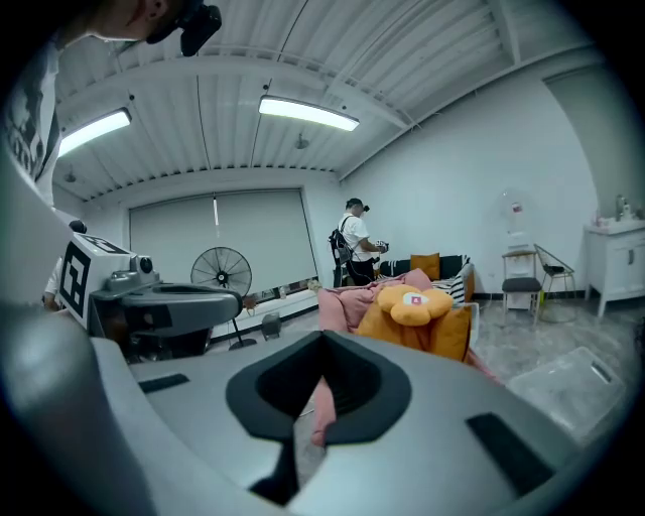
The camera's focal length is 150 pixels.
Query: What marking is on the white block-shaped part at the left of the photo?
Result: It has a black-and-white square pattern that looks like a printed marker tag.
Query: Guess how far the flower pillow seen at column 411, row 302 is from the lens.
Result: 54 cm
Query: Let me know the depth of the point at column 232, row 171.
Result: 231 cm
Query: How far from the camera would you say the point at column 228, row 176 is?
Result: 228 cm
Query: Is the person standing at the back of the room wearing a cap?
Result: Yes, a dark cap.
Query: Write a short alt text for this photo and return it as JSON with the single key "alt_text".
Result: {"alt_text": "Fisheye view over a grey gripper of a white room with cushions piled on a sofa and a person standing in the background"}
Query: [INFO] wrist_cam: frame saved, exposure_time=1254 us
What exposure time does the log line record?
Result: The log line records an exposure time of 1254 us.
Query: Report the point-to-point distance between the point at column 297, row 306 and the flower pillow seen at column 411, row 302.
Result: 248 cm
